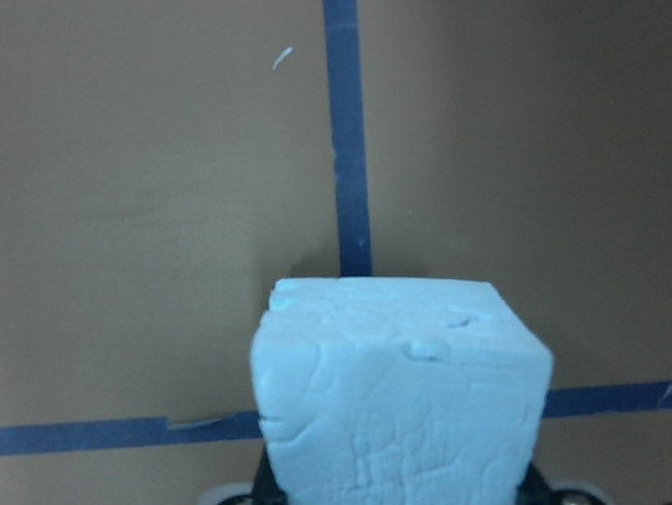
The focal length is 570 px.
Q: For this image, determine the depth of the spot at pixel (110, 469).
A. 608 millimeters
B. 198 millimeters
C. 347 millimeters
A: B. 198 millimeters
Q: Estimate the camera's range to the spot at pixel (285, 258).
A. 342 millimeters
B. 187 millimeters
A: B. 187 millimeters
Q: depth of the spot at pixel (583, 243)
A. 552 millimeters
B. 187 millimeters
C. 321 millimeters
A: B. 187 millimeters
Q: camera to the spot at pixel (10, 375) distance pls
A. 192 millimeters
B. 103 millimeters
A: A. 192 millimeters
